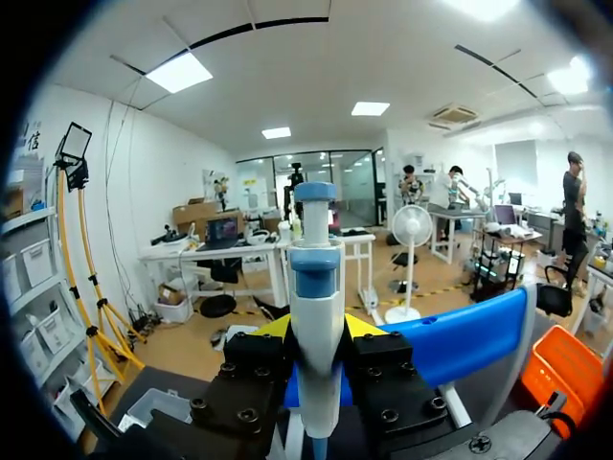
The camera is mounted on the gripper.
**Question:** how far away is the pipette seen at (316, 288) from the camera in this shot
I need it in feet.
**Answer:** 0.3

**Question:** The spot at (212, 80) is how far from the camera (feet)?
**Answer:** 5.2

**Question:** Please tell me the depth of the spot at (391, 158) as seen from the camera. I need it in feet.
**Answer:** 13.6

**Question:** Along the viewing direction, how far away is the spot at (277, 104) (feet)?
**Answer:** 8.8

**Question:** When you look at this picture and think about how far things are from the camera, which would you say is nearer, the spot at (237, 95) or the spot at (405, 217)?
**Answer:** spot at (405, 217)

